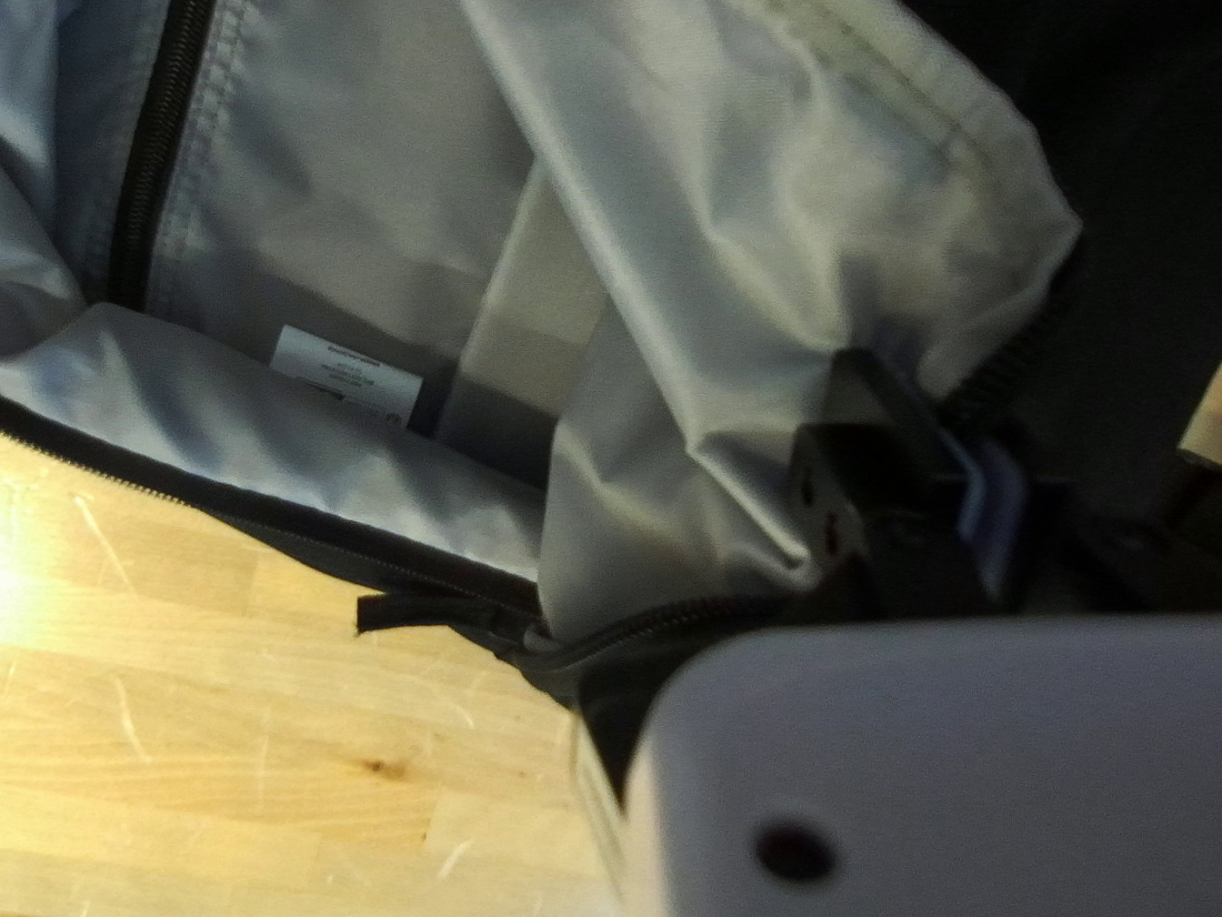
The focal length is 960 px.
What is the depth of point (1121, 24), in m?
0.25
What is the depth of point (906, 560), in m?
0.11
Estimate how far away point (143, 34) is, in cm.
26.5
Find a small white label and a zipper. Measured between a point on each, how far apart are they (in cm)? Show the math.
Small white label: at (372, 386), depth: about 29.4 cm
Zipper: at (154, 147), depth: about 27.1 cm
Gap across the image: about 8.9 cm
Depth gap = 29.4 - 27.1 = 2.3 cm
Straight-line distance = sqrt(gap across the image^2 + depth gap^2) = sqrt(8.9^2 + 2.3^2) = 9.2 cm
